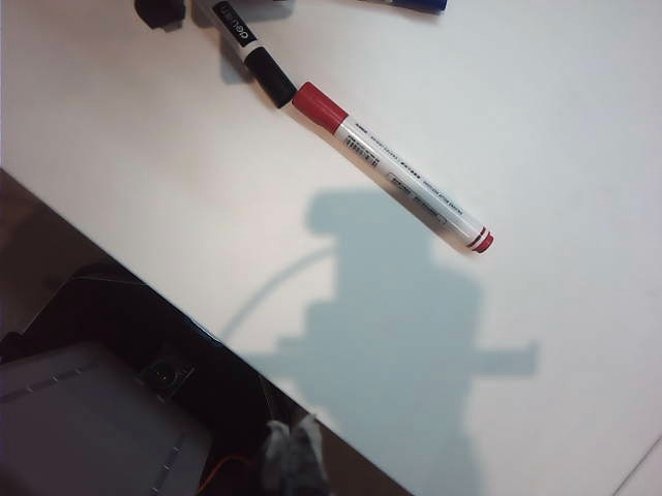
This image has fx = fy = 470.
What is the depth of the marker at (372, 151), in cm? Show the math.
Real span ≈ 14.2 cm
Edge pixels: (299, 91), (488, 245)
Apparent span = √((488 − 299)² + (245 − 91)²) = 244 px
Distance = focal length × real span / apparent span = 470 × 14.2 / 244 = 27.4 cm
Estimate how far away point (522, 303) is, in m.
0.29
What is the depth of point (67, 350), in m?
0.81
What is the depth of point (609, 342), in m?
0.30
